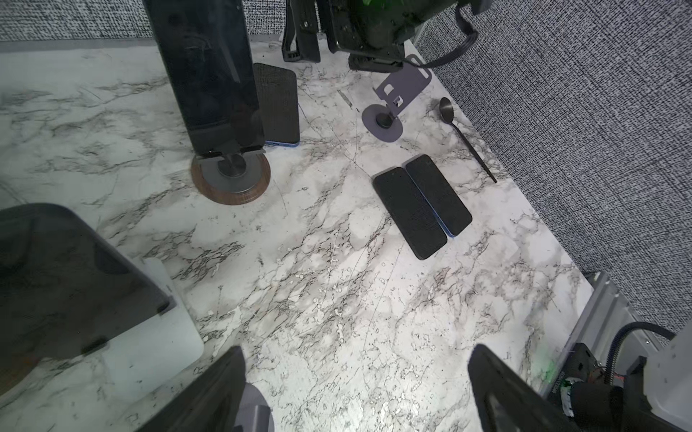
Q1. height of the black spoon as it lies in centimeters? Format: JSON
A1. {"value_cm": 2.1}

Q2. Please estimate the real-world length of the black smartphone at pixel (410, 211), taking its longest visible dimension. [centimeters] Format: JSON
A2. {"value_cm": 14.6}

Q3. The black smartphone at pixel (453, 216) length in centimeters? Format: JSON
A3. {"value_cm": 14.6}

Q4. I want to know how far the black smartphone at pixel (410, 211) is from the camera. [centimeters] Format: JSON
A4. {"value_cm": 39.6}

